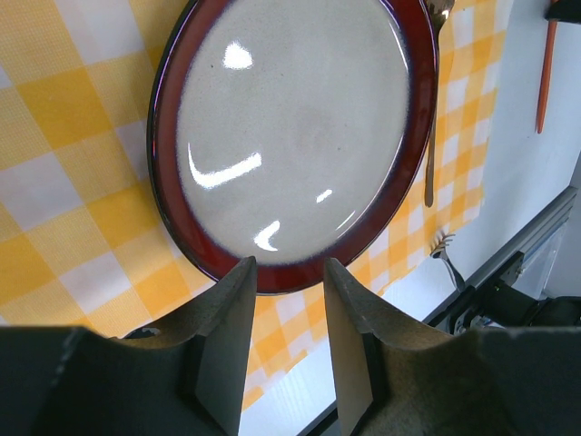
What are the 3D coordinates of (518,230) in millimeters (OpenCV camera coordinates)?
(362, 10, 565)

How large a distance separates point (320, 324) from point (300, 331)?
2.3cm

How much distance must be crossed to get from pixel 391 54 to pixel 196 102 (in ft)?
0.439

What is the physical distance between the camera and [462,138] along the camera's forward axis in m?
0.334

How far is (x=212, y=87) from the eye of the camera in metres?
0.164

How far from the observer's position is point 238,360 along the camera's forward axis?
108 mm

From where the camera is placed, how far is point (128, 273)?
0.181 m

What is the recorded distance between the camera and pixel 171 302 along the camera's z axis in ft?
0.671

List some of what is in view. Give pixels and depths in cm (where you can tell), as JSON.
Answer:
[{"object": "red-rimmed plate", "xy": [290, 128], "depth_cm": 20.0}, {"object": "spoon", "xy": [432, 136]}]

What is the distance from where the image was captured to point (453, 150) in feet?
1.093

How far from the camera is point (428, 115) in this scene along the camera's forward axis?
0.254m

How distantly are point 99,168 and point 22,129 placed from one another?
30mm

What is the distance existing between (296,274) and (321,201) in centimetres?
5.3

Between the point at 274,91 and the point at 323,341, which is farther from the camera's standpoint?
the point at 323,341

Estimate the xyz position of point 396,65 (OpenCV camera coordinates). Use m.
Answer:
(0.067, -0.103, 0.230)

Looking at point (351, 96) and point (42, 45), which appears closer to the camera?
point (42, 45)

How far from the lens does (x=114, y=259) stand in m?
0.174

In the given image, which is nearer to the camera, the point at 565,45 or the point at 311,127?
the point at 311,127
